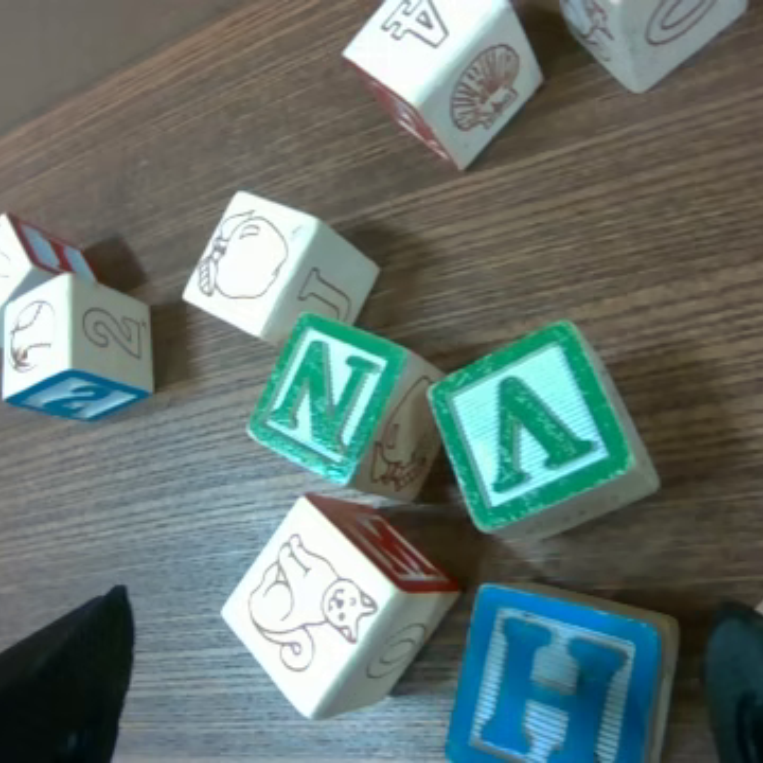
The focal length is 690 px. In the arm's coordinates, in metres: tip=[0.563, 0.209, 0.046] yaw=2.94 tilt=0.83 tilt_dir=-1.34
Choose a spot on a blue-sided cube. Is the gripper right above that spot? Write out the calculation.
Blue-sided cube: pixel (573, 655)
Spot straight below the gripper: (471, 627)
Error right in the image: about 0.017 m
Error up in the image: about -0.004 m
Image right, in the arm's axes = (cos(yaw), sin(yaw)) = (cos(2.94), sin(2.94)) = (-0.980, 0.200)
Image up, in the arm's axes = (-sin(yaw), cos(yaw)) = (-0.200, -0.980)
Move = error right * image right + error up * image up = 0.017 * (-0.980, 0.200) + (-0.004) * (-0.200, -0.980) = (-0.016, 0.007) m
New position = tip + move = (0.563, 0.209) + (-0.016, 0.007) = (0.547, 0.216) m
Distance to move = sqrt((-0.016)^2 + 0.007^2) = 0.017 m
Lined up (within 0.02 m)? 0.017 < 0.02, so yes
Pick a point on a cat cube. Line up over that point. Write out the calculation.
Cat cube: pixel (280, 268)
Spot straight below the gripper: (471, 627)
Error right in the image: about -0.043 m
Error up in the image: about 0.075 m
Image right, in the arm's axes = (cos(yaw), sin(yaw)) = (cos(2.94), sin(2.94)) = (-0.980, 0.200)
Image up, in the arm's axes = (-sin(yaw), cos(yaw)) = (-0.200, -0.980)
Move = error right * image right + error up * image up = -0.043 * (-0.980, 0.200) + 0.075 * (-0.200, -0.980) = (0.027, -0.082) m
New position = tip + move = (0.563, 0.209) + (0.027, -0.082) = (0.590, 0.127) m
Distance to move = sqrt(0.027^2 + (-0.082)^2) = 0.086 m
Lined up already (within 0.02 m)? 0.086 >= 0.02, so no
